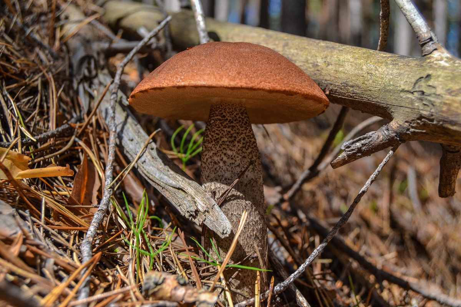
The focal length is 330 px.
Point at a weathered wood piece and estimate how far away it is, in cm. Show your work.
Position in the image: (150, 155)
Edge pixels: (67, 8), (223, 236)
Apparent size = sqrt((223 - 67)^2 + (236 - 8)^2) = 276 px
Physical size ≈ 16.2 cm
Distance from the camera = focal length * physical size / apparent size = 330 * 16.2 / 276 = 19.4 cm
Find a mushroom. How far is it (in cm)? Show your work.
Position in the image: (230, 132)
Edge pixels: (221, 42), (251, 294)
Apparent size = sqrt((251 - 221)^2 + (294 - 42)^2) = 254 px
Physical size ≈ 13.6 cm
Distance from the camera = focal length * physical size / apparent size = 330 * 13.6 / 254 = 17.7 cm
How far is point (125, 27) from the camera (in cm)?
29.9
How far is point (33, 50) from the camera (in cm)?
25.2
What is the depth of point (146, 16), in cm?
28.7
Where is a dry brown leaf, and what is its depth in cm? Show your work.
Position in the image: (86, 184)
Edge pixels: (86, 155), (90, 212)
Apparent size = sqrt((90 - 86)^2 + (212 - 155)^2) = 57 px
Physical size ≈ 3.3 cm
Distance from the camera = focal length * physical size / apparent size = 330 * 3.3 / 57 = 19.1 cm
